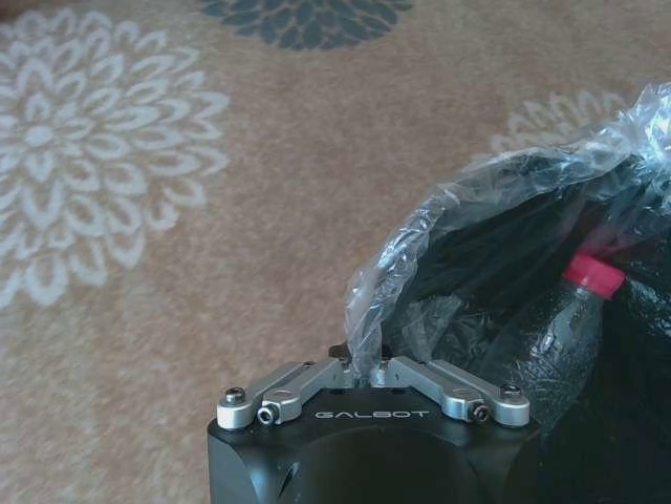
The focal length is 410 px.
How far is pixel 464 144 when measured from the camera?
547mm

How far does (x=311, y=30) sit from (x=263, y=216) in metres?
0.323

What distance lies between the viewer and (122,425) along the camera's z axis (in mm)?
375

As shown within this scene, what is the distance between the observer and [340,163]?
1.696 feet

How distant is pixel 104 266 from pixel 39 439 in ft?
0.556

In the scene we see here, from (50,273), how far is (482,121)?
0.558 m

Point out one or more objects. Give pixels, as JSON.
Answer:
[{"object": "bag", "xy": [440, 225]}]

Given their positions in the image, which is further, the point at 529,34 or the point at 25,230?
the point at 529,34

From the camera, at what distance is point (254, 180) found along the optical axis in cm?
49.6

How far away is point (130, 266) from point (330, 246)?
0.217 m

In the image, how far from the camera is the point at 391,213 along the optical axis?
0.494 metres

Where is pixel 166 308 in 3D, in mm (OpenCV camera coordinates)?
(-176, 52, 423)

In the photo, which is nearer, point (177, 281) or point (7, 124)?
point (177, 281)

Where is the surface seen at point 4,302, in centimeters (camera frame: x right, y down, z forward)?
(-33.4, 4.5, 41.1)

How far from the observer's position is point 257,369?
0.408 meters

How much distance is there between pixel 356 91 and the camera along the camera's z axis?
0.569m

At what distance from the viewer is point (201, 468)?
1.203 feet

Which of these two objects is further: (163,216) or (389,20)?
(389,20)
